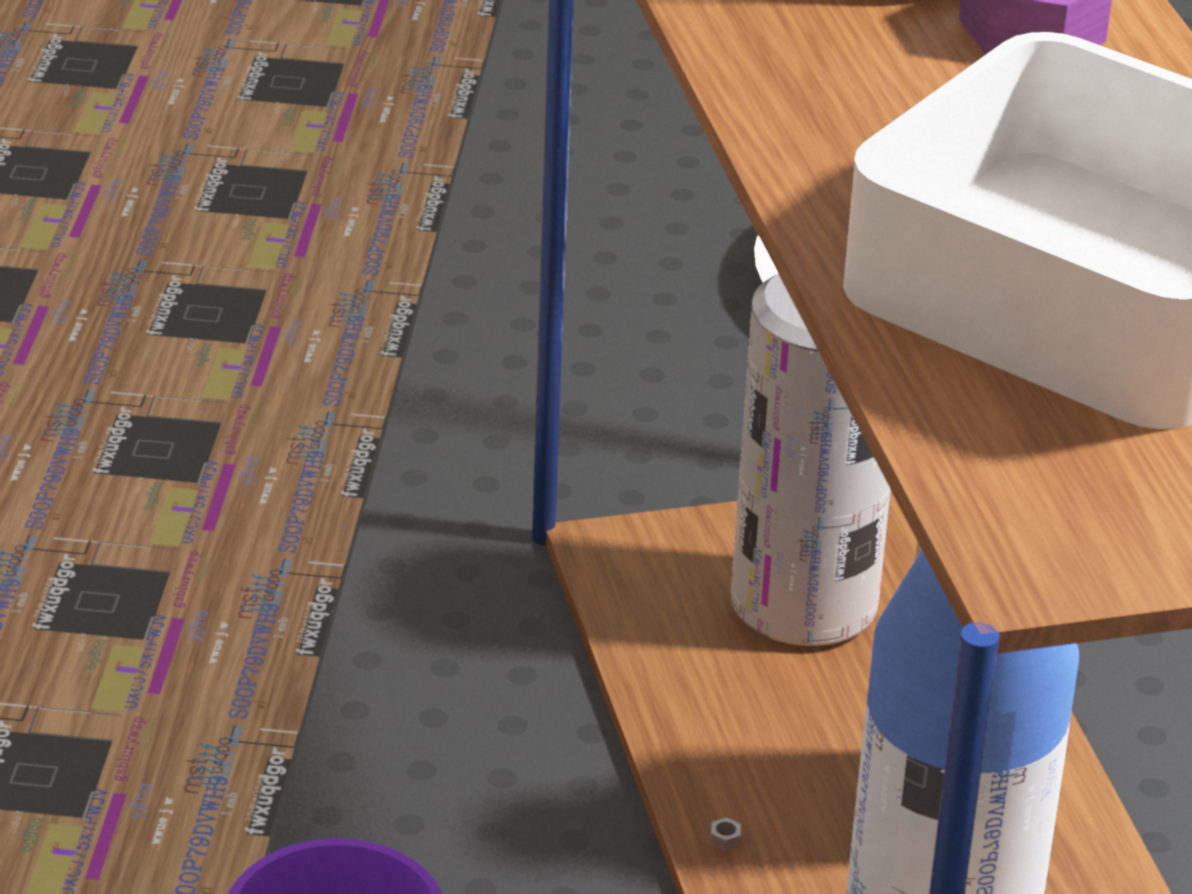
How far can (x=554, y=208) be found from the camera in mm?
1187

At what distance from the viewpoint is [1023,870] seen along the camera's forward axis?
102.3cm

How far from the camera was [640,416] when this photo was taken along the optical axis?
1343 millimetres

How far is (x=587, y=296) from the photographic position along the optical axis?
1411 mm

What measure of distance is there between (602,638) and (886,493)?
4.51 inches

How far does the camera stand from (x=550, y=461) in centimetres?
125.1

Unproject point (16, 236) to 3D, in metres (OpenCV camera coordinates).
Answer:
(-0.469, -0.170, 2.774)

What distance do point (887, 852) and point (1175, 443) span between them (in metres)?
0.22

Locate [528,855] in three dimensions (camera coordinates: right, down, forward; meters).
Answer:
(-0.022, 0.135, 1.136)

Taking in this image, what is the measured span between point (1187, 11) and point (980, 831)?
721 mm

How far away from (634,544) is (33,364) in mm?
1439

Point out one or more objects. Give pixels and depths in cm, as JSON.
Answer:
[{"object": "nut", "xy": [725, 828], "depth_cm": 113.7}]

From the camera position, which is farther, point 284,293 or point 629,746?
point 284,293

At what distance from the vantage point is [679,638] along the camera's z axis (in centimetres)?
122.1

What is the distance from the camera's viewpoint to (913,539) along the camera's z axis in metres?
1.27

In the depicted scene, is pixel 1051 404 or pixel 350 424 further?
pixel 350 424

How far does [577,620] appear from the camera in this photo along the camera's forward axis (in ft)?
4.04

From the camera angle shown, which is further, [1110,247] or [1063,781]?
[1063,781]
